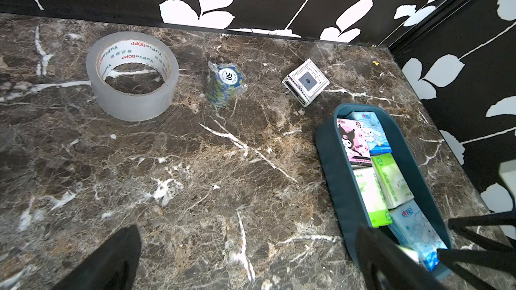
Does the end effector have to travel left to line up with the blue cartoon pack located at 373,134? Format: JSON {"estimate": false}
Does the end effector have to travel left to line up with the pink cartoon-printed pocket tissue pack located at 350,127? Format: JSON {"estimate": false}
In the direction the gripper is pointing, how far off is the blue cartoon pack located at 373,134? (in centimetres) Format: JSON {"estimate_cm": 25}
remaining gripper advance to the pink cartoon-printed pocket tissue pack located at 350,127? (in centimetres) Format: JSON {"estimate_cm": 24}
